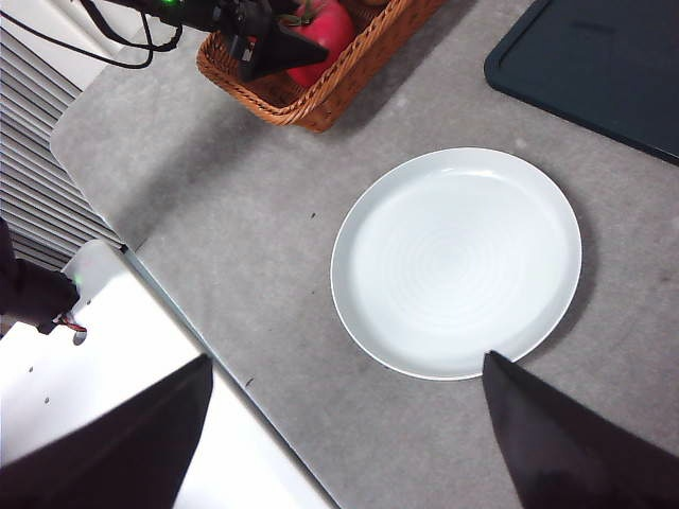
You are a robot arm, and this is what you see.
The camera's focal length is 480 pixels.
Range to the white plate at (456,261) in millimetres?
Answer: 365 millimetres.
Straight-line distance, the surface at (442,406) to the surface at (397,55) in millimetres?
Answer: 339 millimetres.
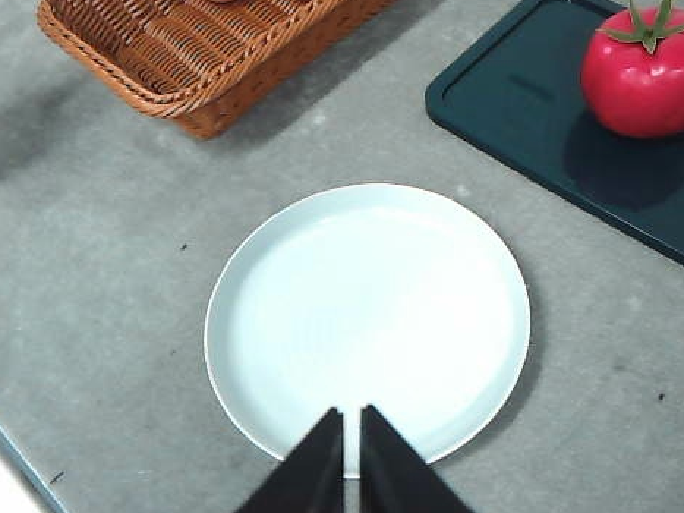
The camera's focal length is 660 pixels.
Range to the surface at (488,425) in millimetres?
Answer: 347 millimetres.
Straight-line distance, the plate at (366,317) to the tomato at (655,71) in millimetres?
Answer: 216 millimetres.
